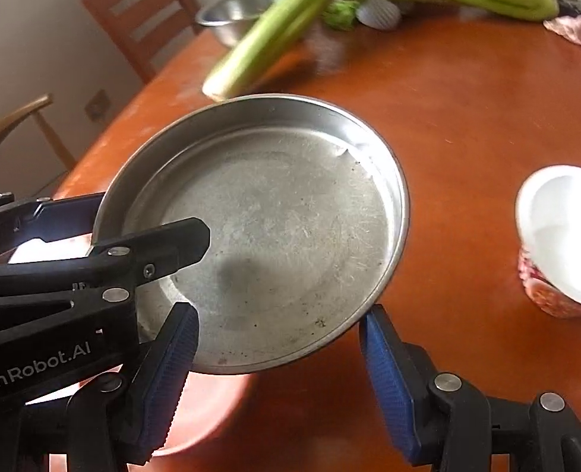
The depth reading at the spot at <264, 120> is 17.8 centimeters.
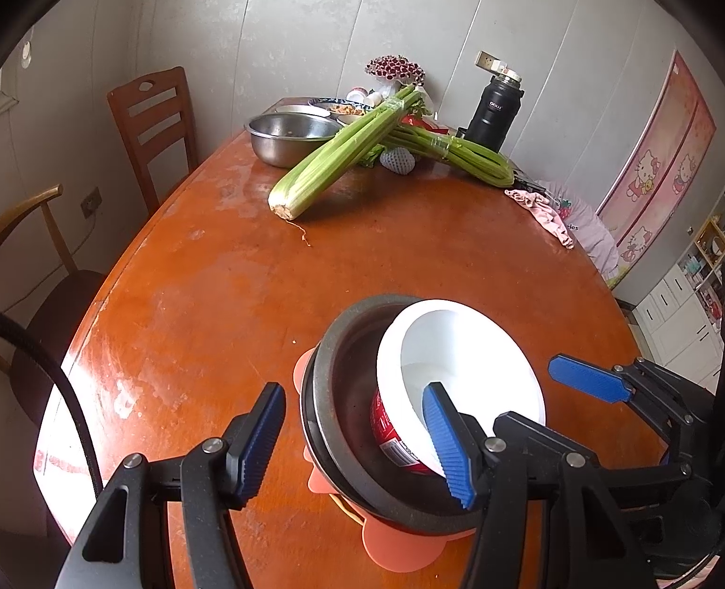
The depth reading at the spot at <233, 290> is 24.9 centimeters.
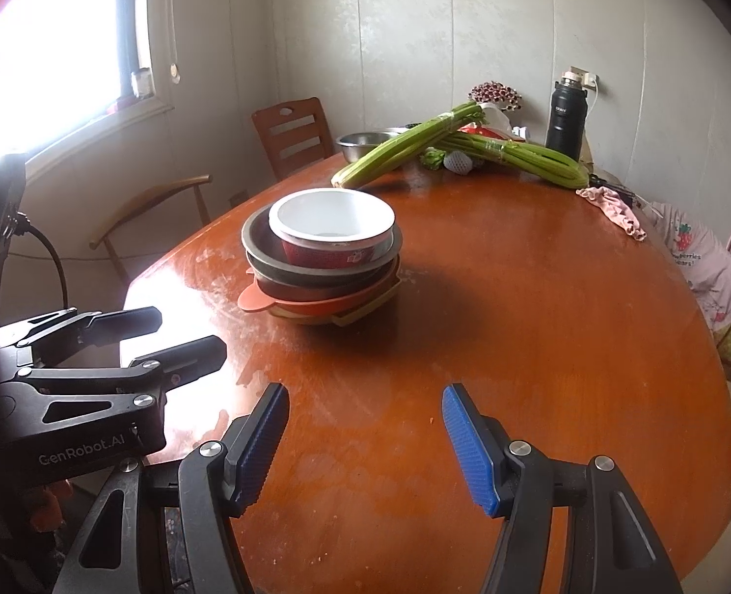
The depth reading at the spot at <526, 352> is 24.0 centimeters.
